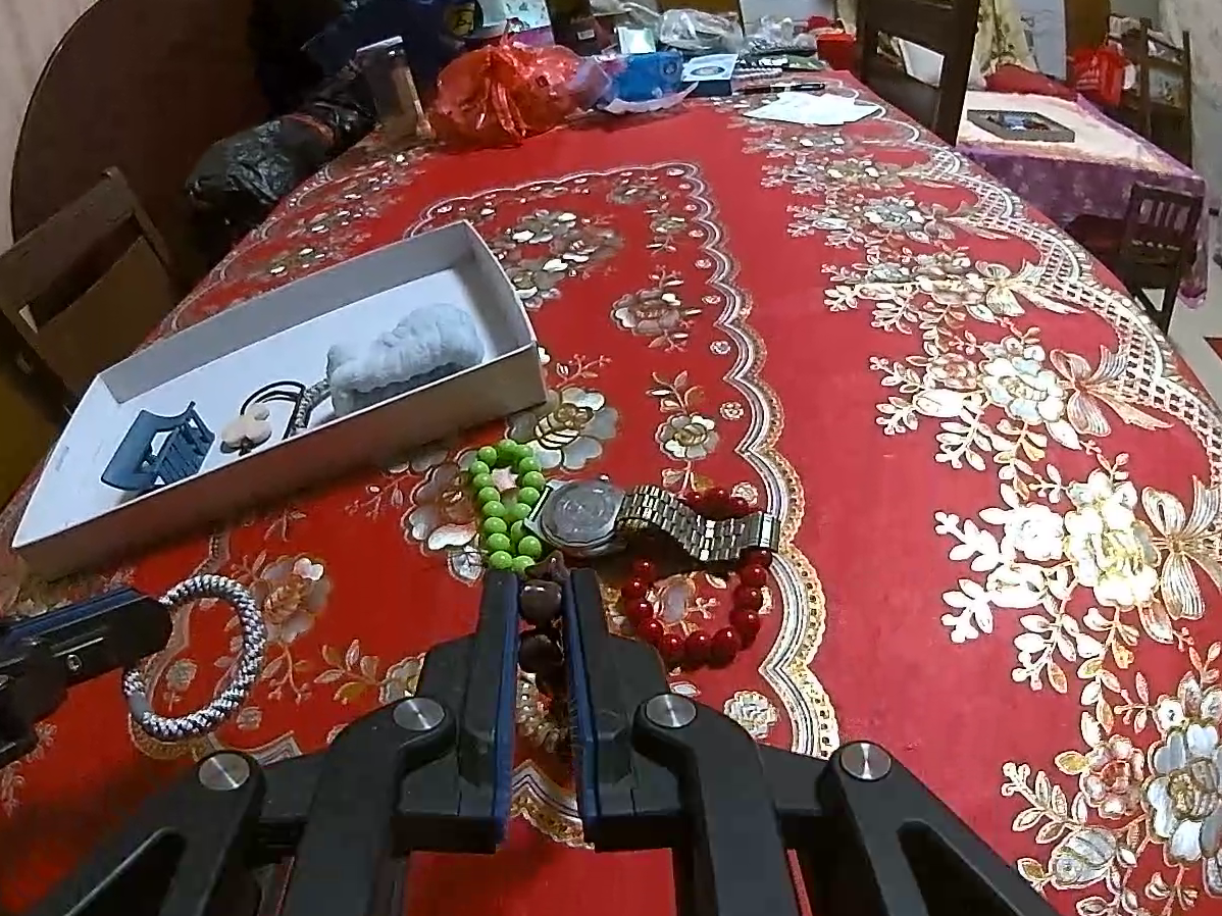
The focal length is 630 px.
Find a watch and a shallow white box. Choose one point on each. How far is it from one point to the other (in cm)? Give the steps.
Watch: pixel (584, 518), depth: about 23.7 cm
Shallow white box: pixel (278, 335), depth: about 46.6 cm
Gap across the image: about 24.3 cm
Depth gap = 46.6 - 23.7 = 22.9 cm
Distance = sqrt(gap across the image^2 + depth gap^2) = sqrt(24.3^2 + 22.9^2) = 33.4 cm
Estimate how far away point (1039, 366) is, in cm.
24.6
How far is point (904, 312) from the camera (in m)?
0.307
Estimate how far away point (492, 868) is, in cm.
15.5
